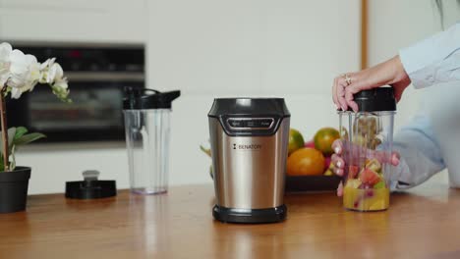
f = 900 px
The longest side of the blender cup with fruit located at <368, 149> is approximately 0.21 m.
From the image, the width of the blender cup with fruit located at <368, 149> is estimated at 0.08 m.
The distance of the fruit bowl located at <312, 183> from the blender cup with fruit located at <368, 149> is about 0.22 m.
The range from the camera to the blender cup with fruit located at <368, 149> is 1.57 m.
